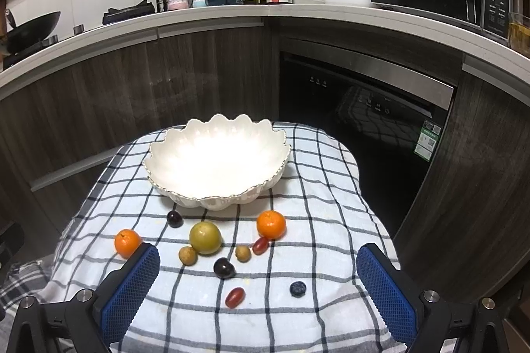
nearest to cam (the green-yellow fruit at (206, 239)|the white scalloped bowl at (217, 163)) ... The green-yellow fruit.
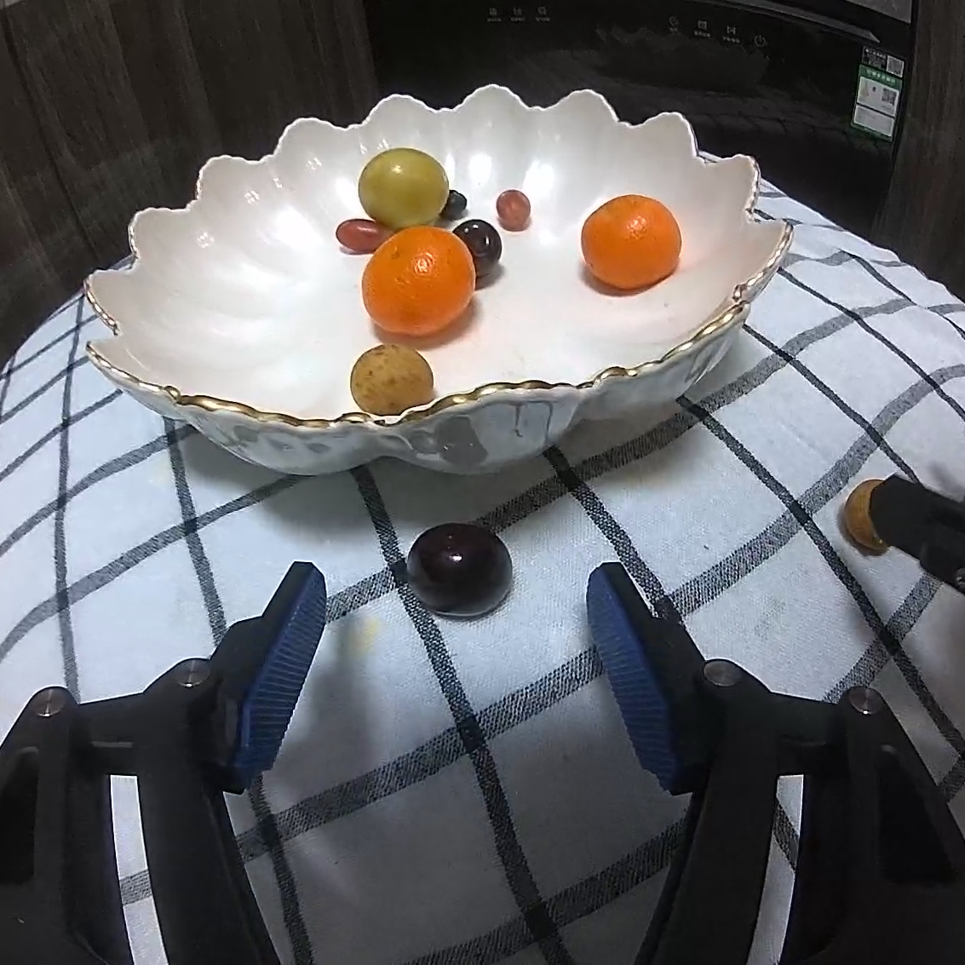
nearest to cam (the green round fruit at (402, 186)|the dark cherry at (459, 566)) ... The dark cherry.
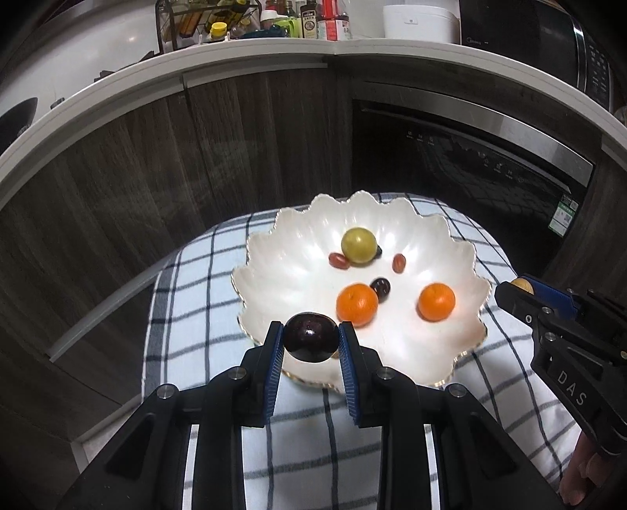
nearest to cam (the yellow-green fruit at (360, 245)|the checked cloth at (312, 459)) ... The checked cloth.
